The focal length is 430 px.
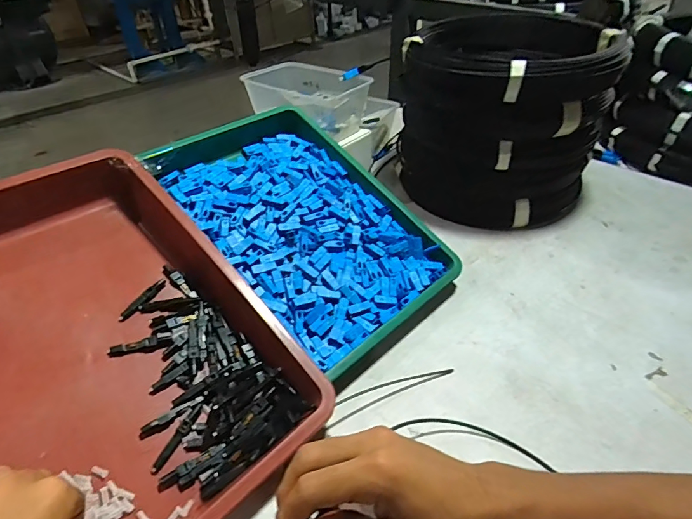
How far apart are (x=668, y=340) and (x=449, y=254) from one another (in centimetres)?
22.9

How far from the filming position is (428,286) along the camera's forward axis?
47.0cm

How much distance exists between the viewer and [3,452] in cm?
31.2

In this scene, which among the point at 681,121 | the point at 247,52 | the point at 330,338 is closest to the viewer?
the point at 330,338

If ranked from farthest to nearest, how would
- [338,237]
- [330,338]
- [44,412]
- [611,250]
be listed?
[611,250], [338,237], [330,338], [44,412]

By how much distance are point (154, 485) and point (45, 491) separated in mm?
103

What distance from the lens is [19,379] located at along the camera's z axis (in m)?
0.345

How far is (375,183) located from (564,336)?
0.877 feet

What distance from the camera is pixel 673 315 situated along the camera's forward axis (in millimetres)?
462

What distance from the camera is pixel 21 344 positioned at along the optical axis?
14.16 inches

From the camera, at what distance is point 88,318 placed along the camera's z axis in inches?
15.14

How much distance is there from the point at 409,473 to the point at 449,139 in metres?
0.409

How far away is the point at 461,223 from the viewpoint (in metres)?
0.605

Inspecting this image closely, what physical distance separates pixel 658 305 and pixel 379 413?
33.4 centimetres

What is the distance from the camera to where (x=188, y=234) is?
15.99 inches

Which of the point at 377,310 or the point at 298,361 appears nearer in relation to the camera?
the point at 298,361

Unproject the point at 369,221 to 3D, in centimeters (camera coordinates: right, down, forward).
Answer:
(2.8, -4.5, 51.7)

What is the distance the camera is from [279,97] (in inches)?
24.76

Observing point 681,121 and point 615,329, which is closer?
point 615,329

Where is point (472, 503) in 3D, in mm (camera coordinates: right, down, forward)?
(73, 140, 246)

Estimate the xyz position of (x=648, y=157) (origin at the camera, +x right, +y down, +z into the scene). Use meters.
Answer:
(0.474, -0.160, 0.688)

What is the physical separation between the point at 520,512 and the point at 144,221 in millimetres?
415

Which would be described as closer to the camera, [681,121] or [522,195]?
[522,195]
